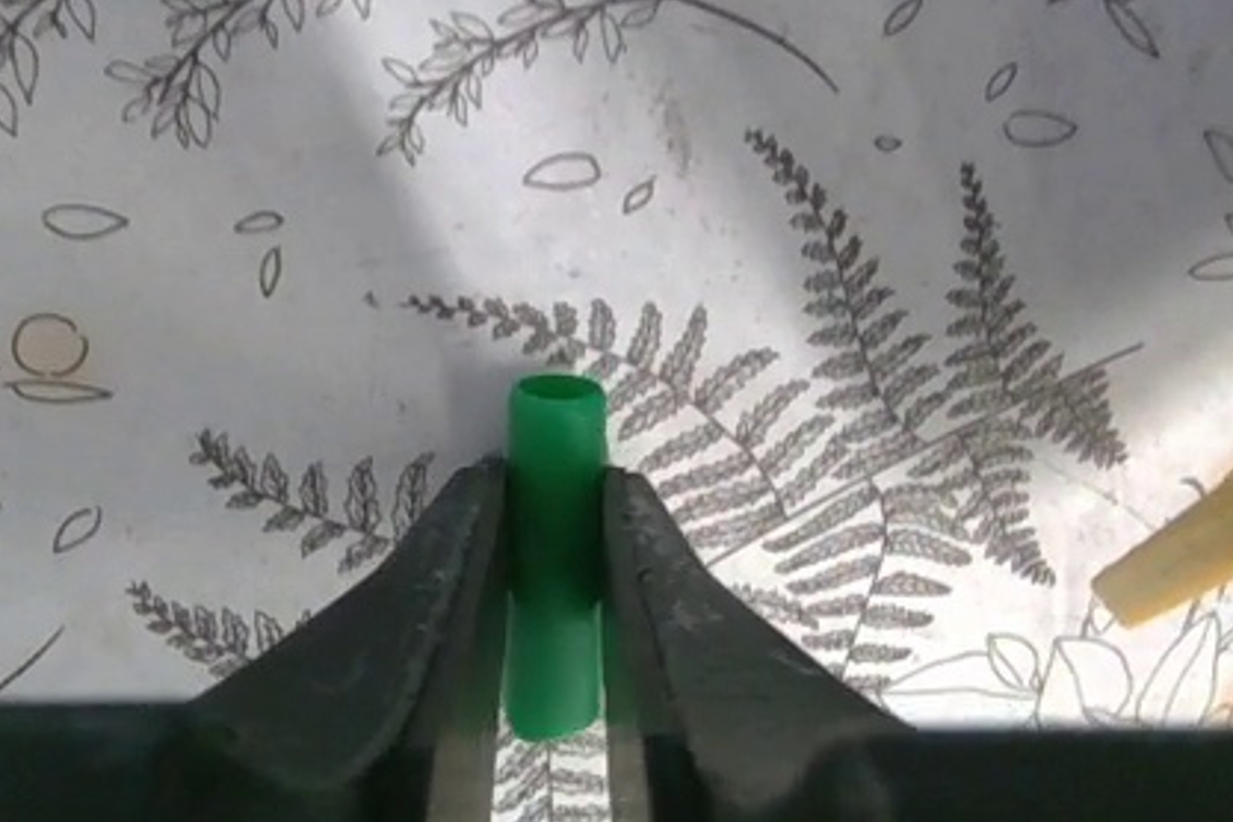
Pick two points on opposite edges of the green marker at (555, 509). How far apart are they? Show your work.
Actual size ≈ 4.3 cm
Edges: (552, 738), (557, 377)
Size in pixels = √((557 − 552)² + (738 − 377)²) = 361 px
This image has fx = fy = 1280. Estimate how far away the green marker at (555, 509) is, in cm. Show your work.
Distance from the camera = focal length × actual size ÷ size in pixels = 1280 × 4.3 ÷ 361 = 15.2 cm
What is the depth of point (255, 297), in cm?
13.9
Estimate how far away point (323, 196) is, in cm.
13.8
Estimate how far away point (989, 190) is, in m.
0.156
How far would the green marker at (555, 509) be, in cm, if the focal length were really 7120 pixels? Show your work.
Distance from the camera = focal length × actual size ÷ size in pixels = 7120 × 4.3 ÷ 361 = 84.8 cm
